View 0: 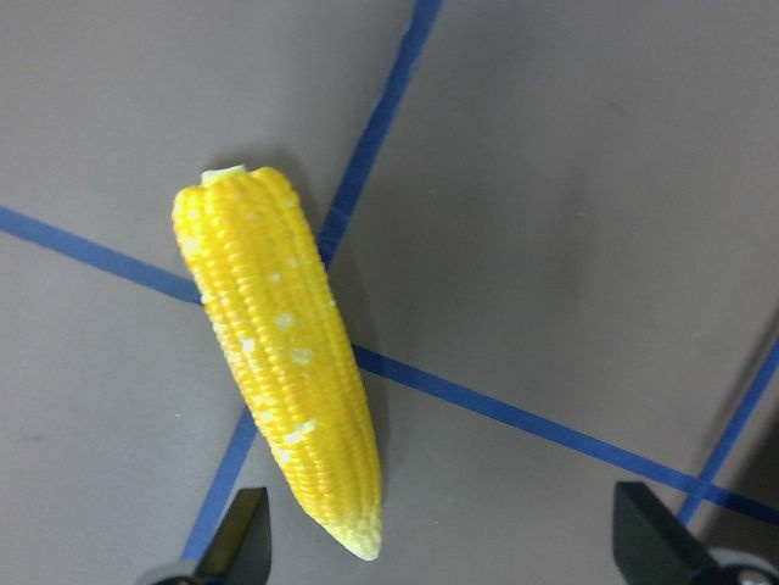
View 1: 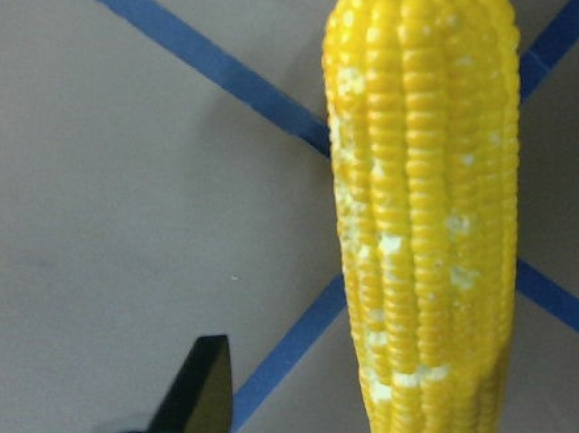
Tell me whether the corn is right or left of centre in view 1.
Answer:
Right.
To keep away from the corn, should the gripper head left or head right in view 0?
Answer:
Right.
